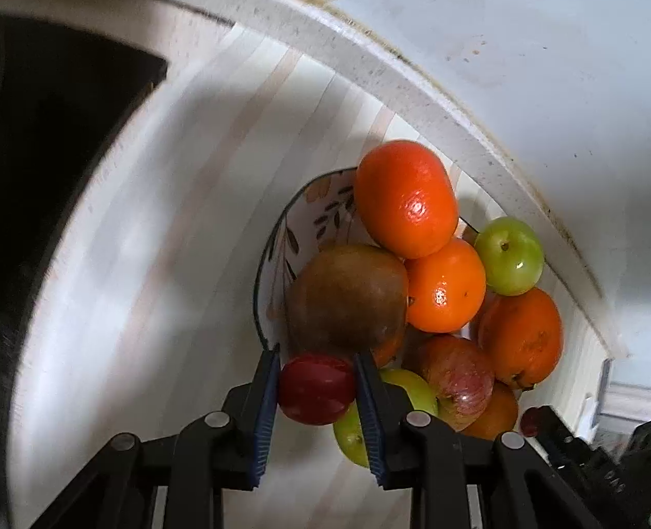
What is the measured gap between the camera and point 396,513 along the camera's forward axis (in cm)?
21.7

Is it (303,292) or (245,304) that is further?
(245,304)

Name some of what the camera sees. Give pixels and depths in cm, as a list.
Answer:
- small red fruit (317,388): 10.7 cm
- patterned bowl (312,215): 17.8 cm
- speckled ledge (364,50): 18.1 cm
- brown pear (348,295): 13.6 cm

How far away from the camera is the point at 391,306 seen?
14.1 centimetres

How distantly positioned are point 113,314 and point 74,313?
0.083 feet

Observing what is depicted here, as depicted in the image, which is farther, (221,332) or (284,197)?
(284,197)

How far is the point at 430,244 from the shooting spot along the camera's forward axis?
0.158m

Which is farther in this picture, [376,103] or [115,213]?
[376,103]

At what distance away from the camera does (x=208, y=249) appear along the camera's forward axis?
6.69 inches

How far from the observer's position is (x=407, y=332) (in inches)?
8.25

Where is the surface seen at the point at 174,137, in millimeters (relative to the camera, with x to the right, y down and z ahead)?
(-89, -77, 163)

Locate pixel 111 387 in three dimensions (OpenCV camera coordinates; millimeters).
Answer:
(-122, 69, 140)

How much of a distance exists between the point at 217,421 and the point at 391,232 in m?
0.113

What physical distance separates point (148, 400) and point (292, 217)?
0.439ft

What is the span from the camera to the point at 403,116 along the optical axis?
230 mm

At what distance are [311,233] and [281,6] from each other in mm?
160

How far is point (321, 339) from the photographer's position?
0.141 meters

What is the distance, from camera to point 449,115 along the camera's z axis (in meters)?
0.210
